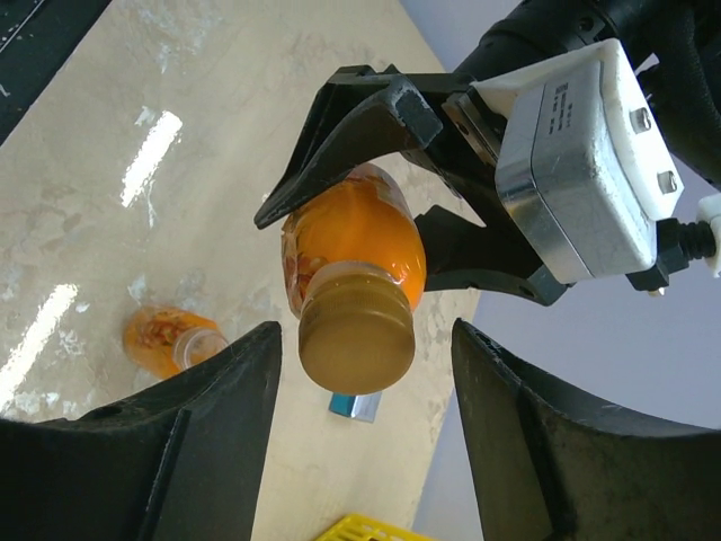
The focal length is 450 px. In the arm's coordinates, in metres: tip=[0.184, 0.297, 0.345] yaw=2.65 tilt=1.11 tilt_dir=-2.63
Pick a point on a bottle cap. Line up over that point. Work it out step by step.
Bottle cap: at (356, 340)
Going straight down, the gripper lands at: (365, 330)
Gap right in the picture: about -0.004 m
Gap up in the picture: about -0.003 m
Picture right, in the arm's axes = (cos(yaw), sin(yaw)) = (cos(2.65), sin(2.65)) = (-0.882, 0.472)
Picture up, in the arm's axes = (-sin(yaw), cos(yaw)) = (-0.472, -0.882)
Move = gap right * picture right + gap up * picture up = -0.004 * (-0.882, 0.472) + (-0.003) * (-0.472, -0.882) = (0.005, 0.001) m
Goal = tip + move = (0.184, 0.297) + (0.005, 0.001) = (0.189, 0.298) m
Distance to move = sqrt(0.005^2 + 0.001^2) = 0.005 m
Lined up before moving (within 0.02 m)? 0.005 < 0.02, so yes
